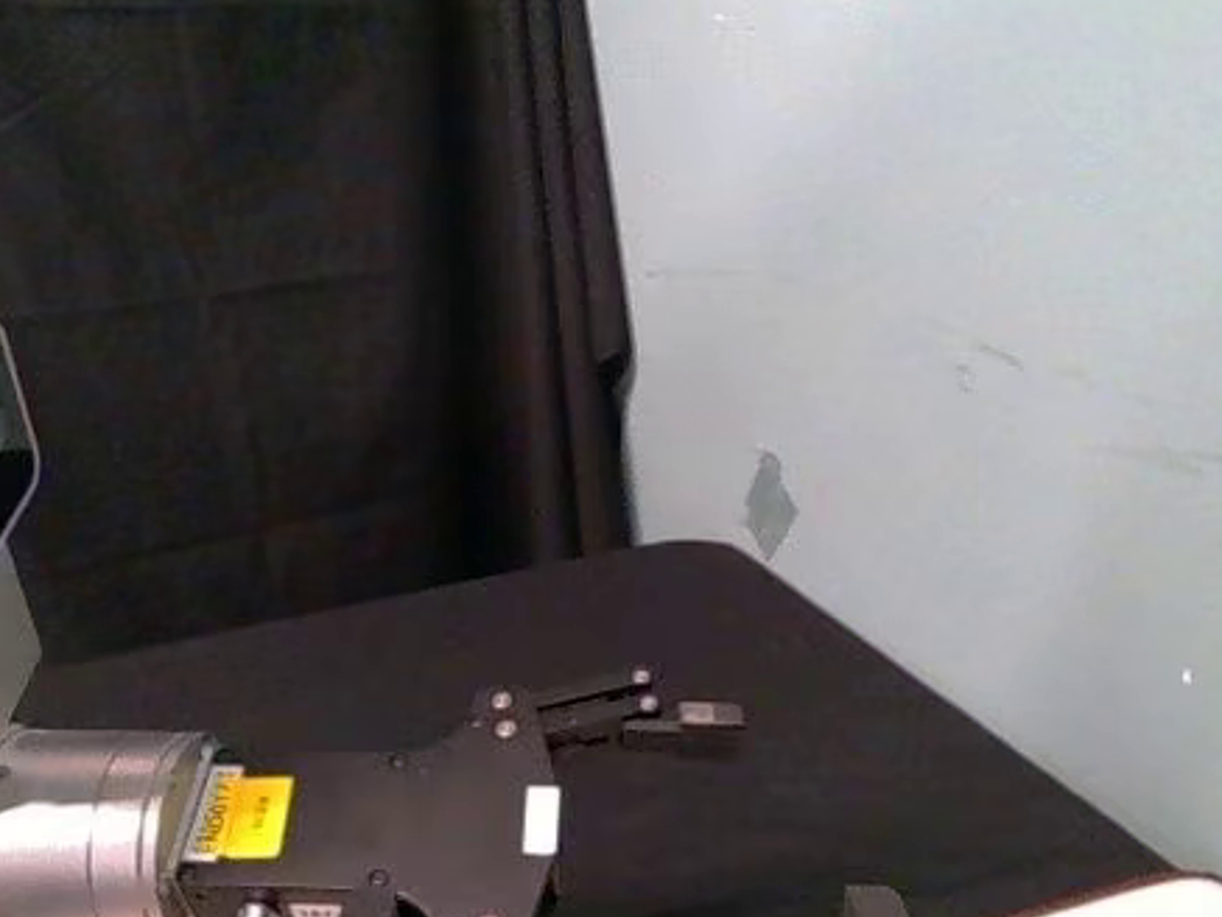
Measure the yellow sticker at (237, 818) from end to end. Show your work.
Real size: about 2.1 cm
Opposite edges: (204, 816), (285, 821)
Apparent size = sqrt((285 - 204)^2 + (821 - 816)^2) = 81 px
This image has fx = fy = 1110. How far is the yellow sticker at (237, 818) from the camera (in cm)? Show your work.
Distance = focal length * real size / apparent size = 1110 * 2.1 / 81 = 28.8 cm
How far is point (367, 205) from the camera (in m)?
0.817
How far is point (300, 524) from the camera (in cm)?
85.3
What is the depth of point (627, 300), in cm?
87.2
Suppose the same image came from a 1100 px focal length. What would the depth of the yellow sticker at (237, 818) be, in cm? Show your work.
Distance = focal length * real size / apparent size = 1100 * 2.1 / 81 = 28.5 cm
